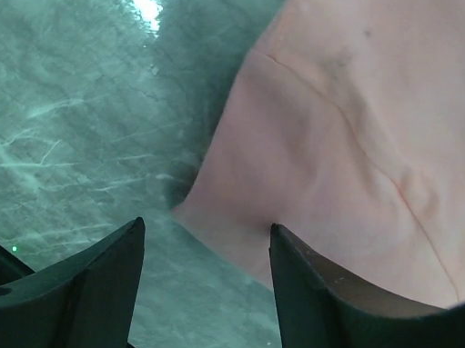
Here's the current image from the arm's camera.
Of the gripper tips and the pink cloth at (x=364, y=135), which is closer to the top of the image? the pink cloth at (x=364, y=135)
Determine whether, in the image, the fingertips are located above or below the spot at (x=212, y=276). above
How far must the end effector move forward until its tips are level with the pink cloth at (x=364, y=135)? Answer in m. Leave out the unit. 0.032
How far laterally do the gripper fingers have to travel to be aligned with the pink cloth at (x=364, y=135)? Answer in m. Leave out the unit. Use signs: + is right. 0.066
